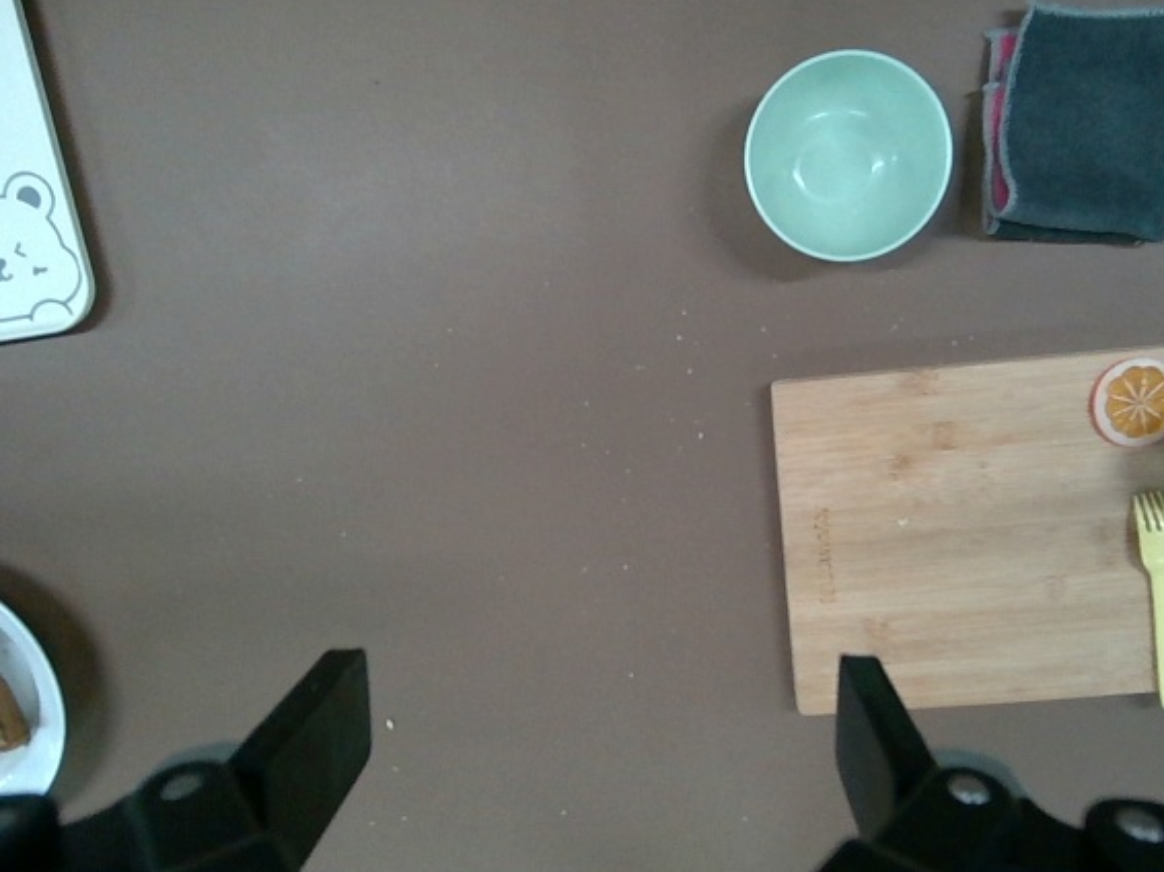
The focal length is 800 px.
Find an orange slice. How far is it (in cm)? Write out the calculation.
Location: (1140, 391)
Endpoints: (1137, 358), (1137, 445)
Size in the image = 445 - 358 = 87 px
Real size ≈ 5.6 cm
Distance = focal length · real size / size in the image = 800 · 5.6 / 87 = 51.5 cm
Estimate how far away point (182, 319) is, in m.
0.56
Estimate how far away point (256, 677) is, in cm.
59.8
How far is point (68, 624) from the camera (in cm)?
60.0
